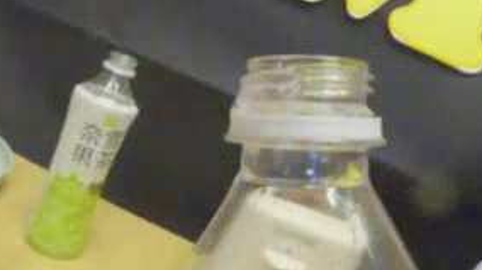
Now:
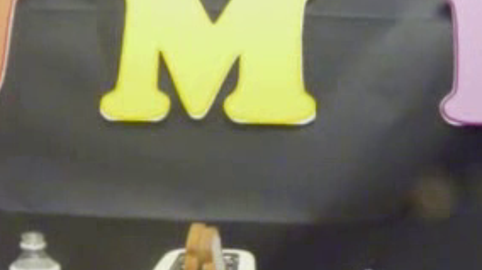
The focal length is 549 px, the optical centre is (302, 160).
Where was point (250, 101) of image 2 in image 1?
[420, 23]
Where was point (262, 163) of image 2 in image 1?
[404, 96]
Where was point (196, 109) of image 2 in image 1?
[357, 7]
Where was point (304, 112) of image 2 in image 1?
[472, 60]
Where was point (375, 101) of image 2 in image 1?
out of view
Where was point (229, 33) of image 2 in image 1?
out of view
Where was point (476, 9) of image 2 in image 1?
out of view
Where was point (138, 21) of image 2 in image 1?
out of view
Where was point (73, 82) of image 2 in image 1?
out of view
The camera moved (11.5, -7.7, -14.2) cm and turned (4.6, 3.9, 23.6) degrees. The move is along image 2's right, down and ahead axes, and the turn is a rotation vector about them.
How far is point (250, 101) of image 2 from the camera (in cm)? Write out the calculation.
Same point in image 1: (420, 23)
Lens distortion: too large to triangulate
Depth by eye ≈ 85.4 cm
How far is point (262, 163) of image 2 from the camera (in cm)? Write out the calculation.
Same point in image 1: (404, 96)
Lens distortion: too large to triangulate
Depth by eye ≈ 85.6 cm
